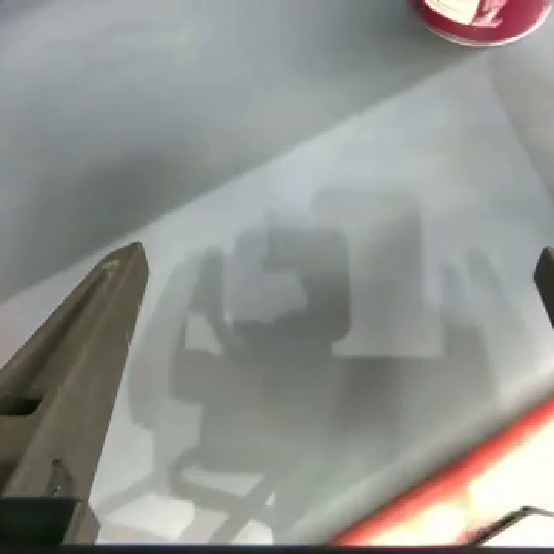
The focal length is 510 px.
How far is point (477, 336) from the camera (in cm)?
19.1
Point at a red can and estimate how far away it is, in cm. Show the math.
Position in the image: (487, 28)
Opposite edges: (425, 23), (542, 23)
Size in pixels = 542 - 425 = 117 px
Actual size ≈ 5.1 cm
Distance from the camera = focal length * actual size / size in pixels = 510 * 5.1 / 117 = 22.2 cm
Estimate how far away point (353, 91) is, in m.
0.236
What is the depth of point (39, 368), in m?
0.085
